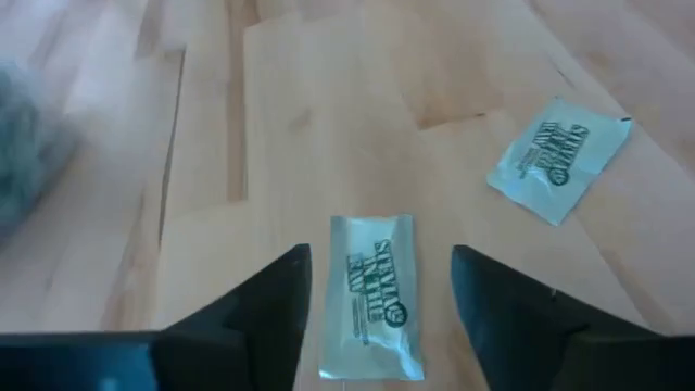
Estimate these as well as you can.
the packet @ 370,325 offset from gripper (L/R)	0.3 centimetres to the left
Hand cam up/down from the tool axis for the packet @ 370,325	down
